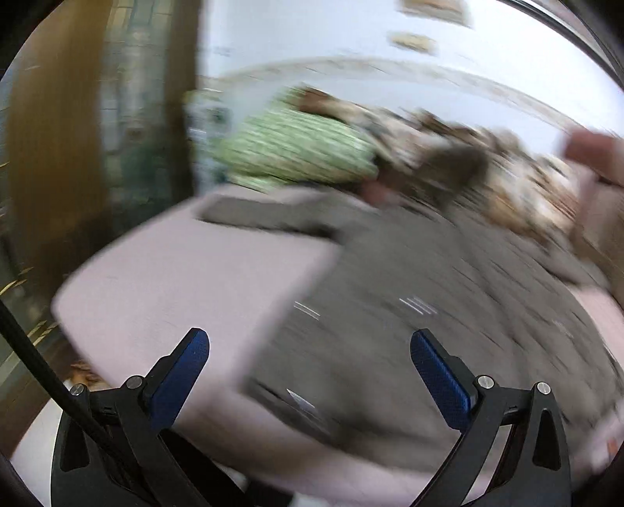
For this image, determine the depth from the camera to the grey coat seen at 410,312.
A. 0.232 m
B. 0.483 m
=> A.
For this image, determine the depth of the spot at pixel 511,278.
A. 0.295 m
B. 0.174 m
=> A.
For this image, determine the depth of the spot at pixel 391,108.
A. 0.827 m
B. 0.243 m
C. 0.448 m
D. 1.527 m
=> A.
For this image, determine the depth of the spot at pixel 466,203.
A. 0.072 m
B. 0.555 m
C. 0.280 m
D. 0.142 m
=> B.
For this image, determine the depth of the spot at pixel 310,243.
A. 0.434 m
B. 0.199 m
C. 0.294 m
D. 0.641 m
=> A.
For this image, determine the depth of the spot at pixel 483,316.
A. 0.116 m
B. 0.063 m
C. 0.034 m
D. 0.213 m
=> D.
